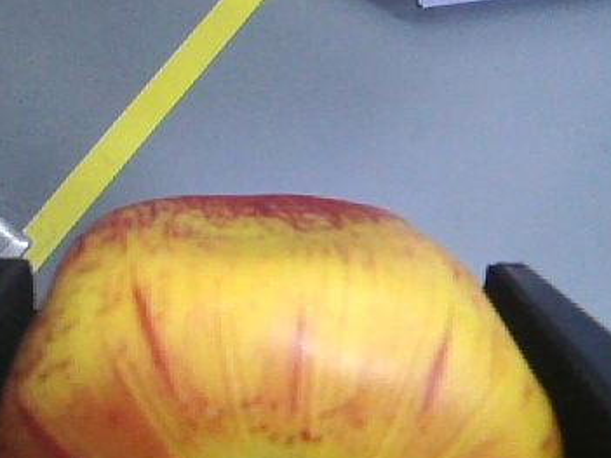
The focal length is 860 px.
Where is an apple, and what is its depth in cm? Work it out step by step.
Location: (270, 371)
Edges: (11, 374), (531, 374)
Size in the image = 531 - 11 = 520 px
Actual size ≈ 5.3 cm
Depth = focal length × actual size / size in the image = 860 × 5.3 / 520 = 8.8 cm
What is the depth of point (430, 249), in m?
0.101
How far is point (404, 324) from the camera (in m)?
0.087
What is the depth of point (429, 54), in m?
1.200
